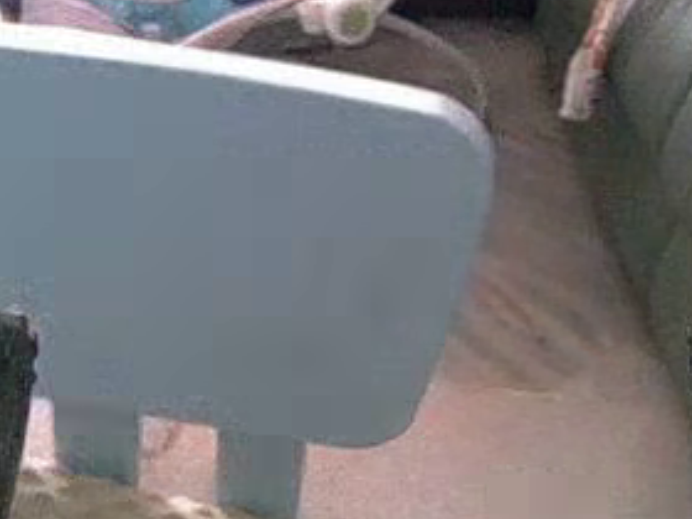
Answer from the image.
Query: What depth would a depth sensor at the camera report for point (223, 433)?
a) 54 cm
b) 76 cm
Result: a) 54 cm
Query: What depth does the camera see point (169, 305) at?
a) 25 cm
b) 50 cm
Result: b) 50 cm
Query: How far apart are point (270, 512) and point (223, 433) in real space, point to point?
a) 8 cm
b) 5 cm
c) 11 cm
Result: b) 5 cm
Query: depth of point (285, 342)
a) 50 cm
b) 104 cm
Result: a) 50 cm
